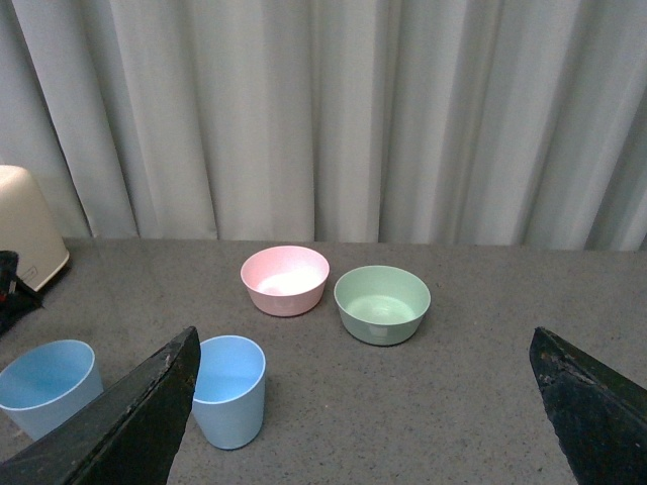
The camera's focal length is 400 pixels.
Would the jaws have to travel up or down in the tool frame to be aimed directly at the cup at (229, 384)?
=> down
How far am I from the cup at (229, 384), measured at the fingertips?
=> 34.3 cm
